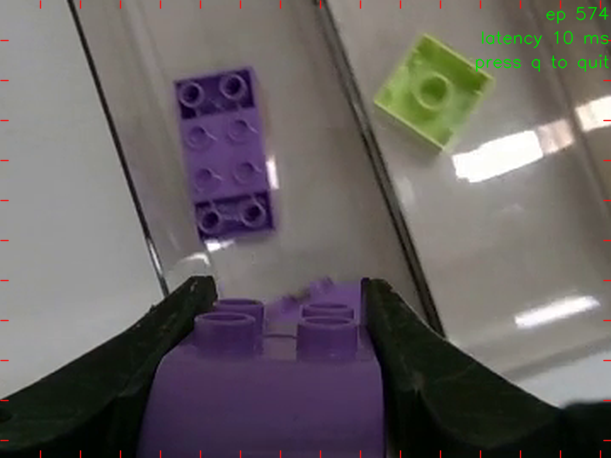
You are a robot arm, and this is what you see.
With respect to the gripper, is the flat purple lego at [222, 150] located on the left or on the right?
Left
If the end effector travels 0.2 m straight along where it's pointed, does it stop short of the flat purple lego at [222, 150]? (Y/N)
N
